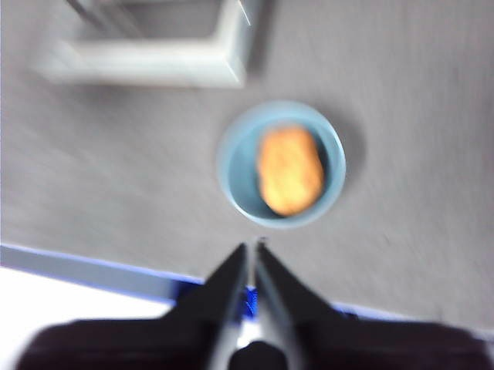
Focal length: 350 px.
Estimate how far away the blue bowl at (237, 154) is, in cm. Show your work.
Physical span ≈ 12.3 cm
Edges: (237, 208), (327, 119)
Apparent span = √((327 - 237)² + (208 - 119)²) = 127 px
Depth = focal length · physical span / apparent span = 350 · 12.3 / 127 = 33.9 cm
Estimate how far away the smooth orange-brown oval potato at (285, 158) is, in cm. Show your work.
Physical span ≈ 8.9 cm
Edges: (277, 128), (300, 212)
Apparent span = √((300 - 277)² + (212 - 128)²) = 87 px
Depth = focal length · physical span / apparent span = 350 · 8.9 / 87 = 35.8 cm
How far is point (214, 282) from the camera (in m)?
0.097
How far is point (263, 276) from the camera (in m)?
0.102
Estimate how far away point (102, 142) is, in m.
0.468
